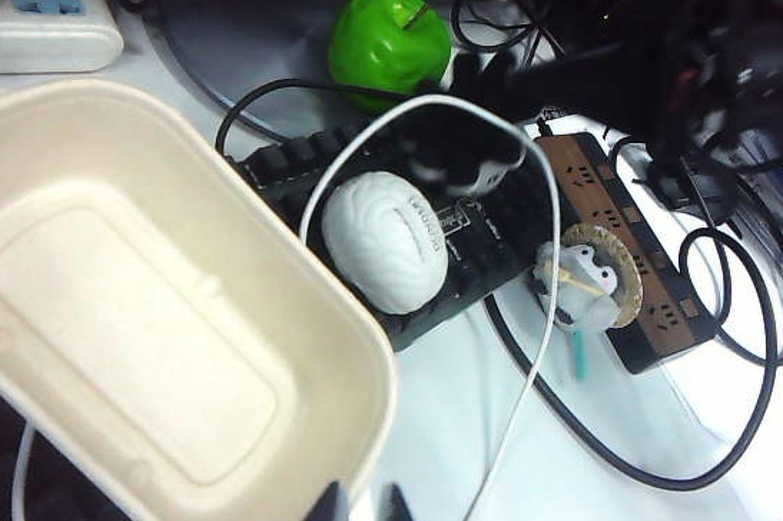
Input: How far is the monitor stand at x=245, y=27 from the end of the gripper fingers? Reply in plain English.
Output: Distance is 40.6 cm.
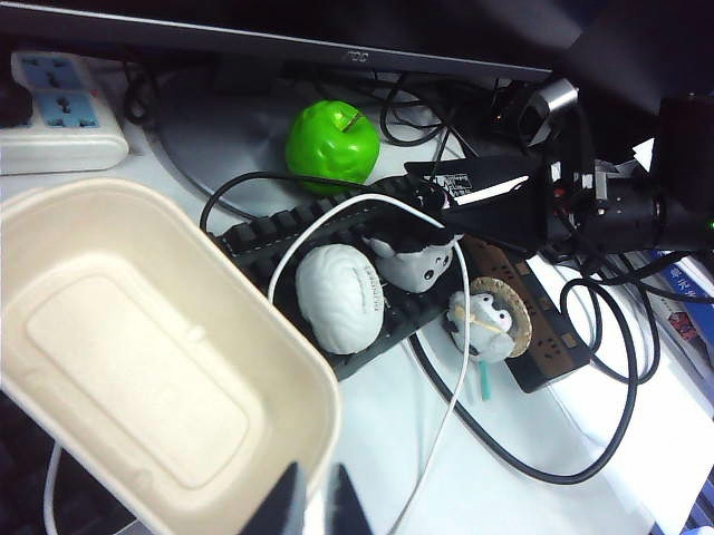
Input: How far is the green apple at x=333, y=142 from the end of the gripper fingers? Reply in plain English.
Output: Distance is 35.3 cm.
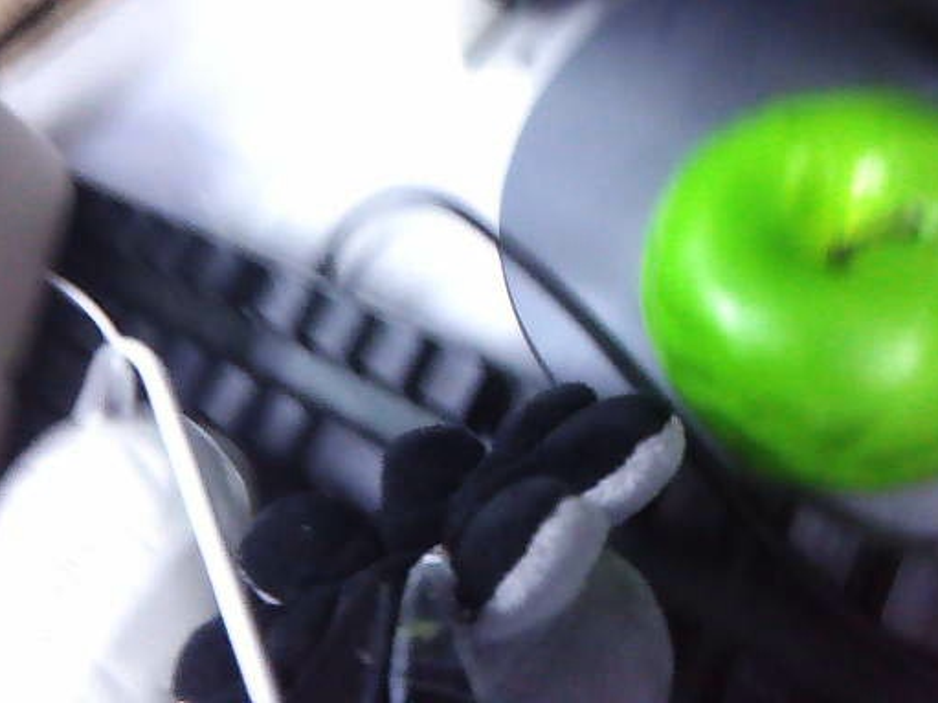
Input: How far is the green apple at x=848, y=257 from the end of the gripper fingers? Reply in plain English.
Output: Distance is 9.9 cm.
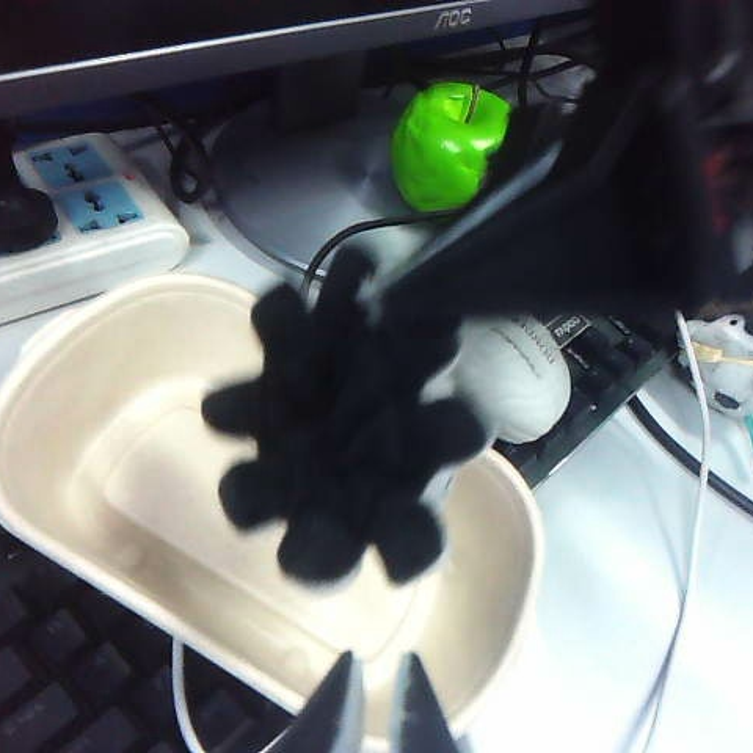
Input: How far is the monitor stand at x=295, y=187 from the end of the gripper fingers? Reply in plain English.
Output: Distance is 40.1 cm.
